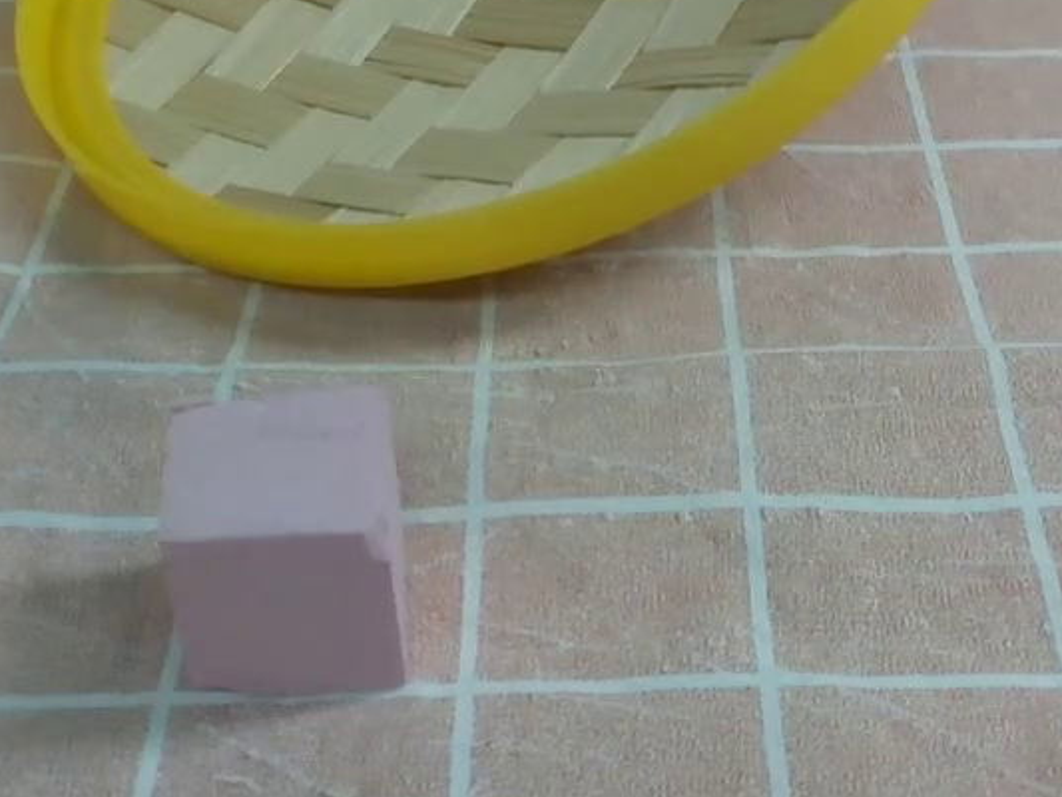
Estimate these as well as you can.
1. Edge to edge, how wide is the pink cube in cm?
3.5
